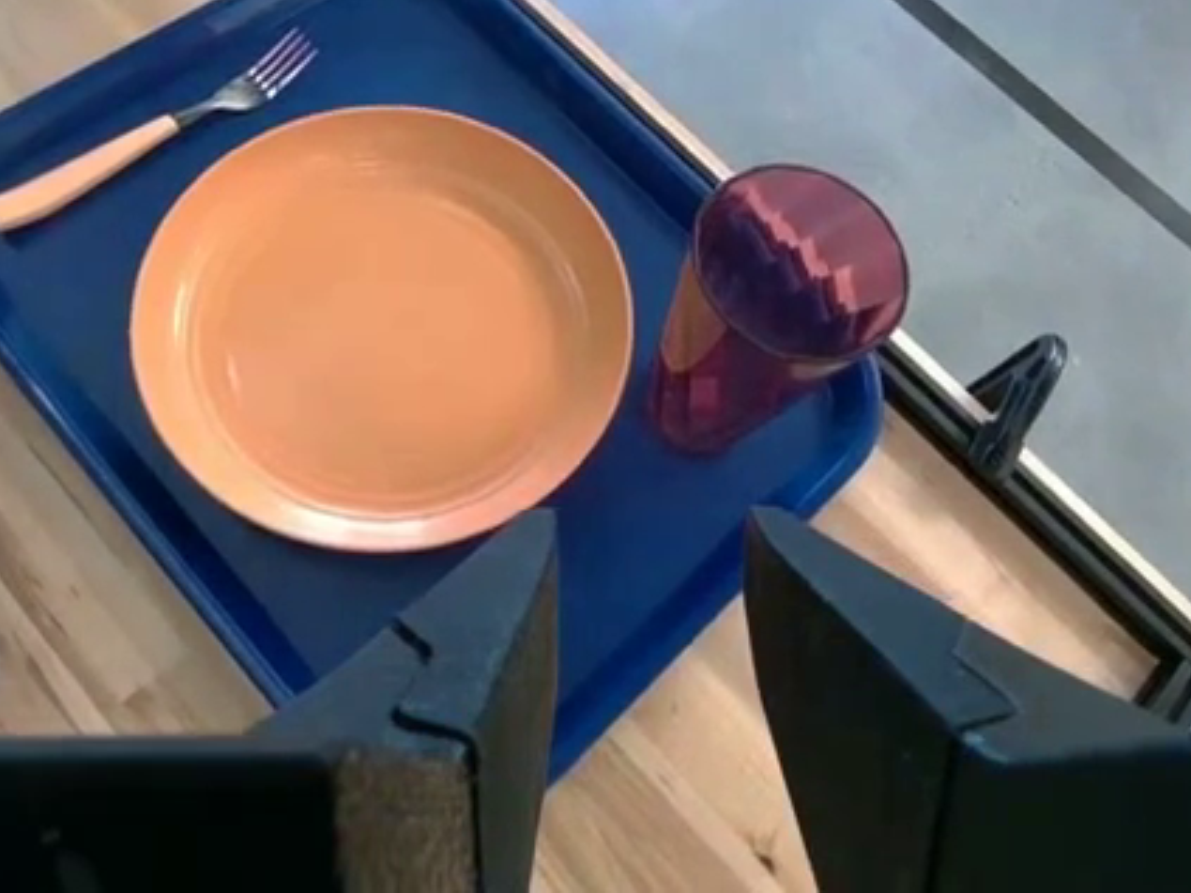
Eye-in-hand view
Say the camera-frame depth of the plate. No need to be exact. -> Around 0.50 m.
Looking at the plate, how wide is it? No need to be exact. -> Something like 0.25 m.
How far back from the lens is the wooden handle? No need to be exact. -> 0.48 m from the camera.
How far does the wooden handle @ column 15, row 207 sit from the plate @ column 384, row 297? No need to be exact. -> 0.20 m or so.
